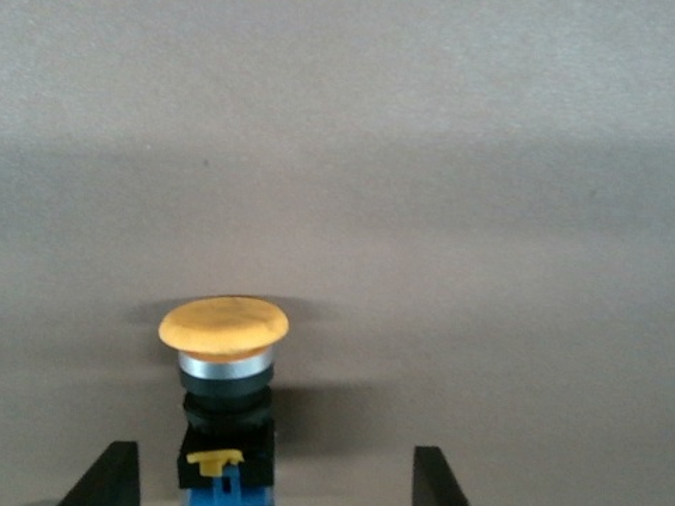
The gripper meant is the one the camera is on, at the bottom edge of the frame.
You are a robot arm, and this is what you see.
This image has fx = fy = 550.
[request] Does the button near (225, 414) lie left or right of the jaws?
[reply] Left.
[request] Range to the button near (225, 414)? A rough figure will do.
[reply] Around 6 inches.
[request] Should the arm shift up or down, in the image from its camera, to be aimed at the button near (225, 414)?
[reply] Up.
